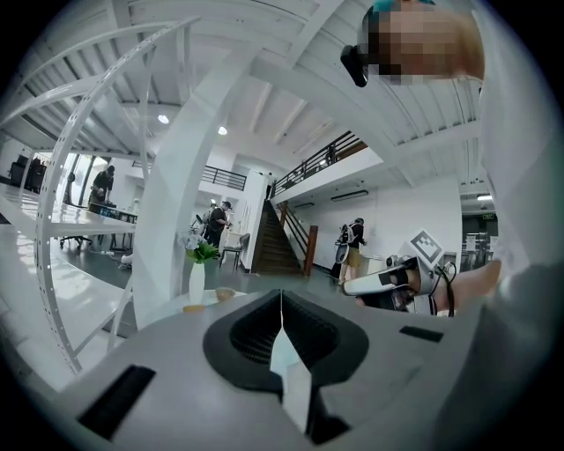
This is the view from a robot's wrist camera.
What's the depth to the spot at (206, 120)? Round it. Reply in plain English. Around 0.6m.
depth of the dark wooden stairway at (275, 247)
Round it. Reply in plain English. 3.6m or so.
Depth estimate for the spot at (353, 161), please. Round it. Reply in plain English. About 2.4m from the camera.
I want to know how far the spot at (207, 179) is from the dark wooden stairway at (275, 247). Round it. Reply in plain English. Best guess: 4.2m.
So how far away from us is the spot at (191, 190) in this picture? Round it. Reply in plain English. The depth is 0.6m.
